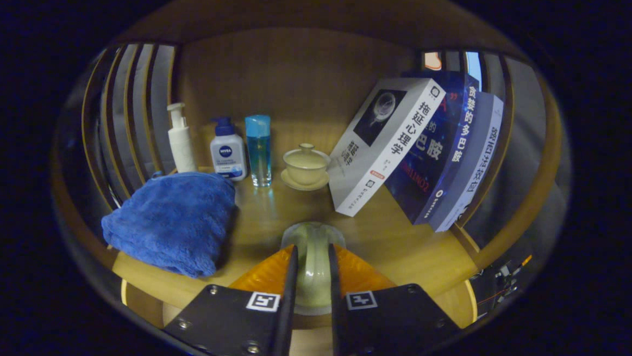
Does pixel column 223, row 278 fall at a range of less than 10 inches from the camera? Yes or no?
yes

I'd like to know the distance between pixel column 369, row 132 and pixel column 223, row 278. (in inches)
11.7

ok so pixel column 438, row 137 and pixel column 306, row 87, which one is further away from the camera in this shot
pixel column 306, row 87

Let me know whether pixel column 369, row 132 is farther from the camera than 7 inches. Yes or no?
yes

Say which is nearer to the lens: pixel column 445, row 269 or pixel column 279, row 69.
pixel column 445, row 269

